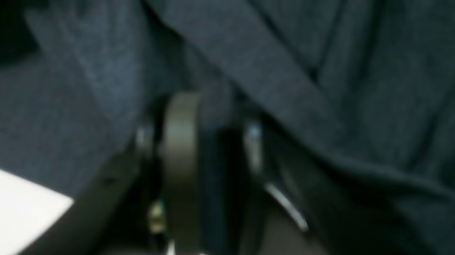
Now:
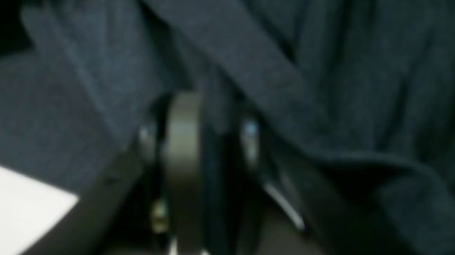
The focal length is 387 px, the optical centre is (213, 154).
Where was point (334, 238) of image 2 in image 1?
on the gripper
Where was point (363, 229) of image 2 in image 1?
on the gripper
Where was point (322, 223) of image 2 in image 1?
on the gripper
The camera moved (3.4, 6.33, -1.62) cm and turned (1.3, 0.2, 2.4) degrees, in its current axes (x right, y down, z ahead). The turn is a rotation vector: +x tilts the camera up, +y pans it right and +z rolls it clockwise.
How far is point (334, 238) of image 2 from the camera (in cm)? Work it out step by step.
In image 1: it moves with the camera, so can't triangulate
Estimated depth ≈ 6.5 cm
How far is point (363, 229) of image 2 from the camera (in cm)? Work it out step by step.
In image 1: it moves with the camera, so can't triangulate
Estimated depth ≈ 6.8 cm
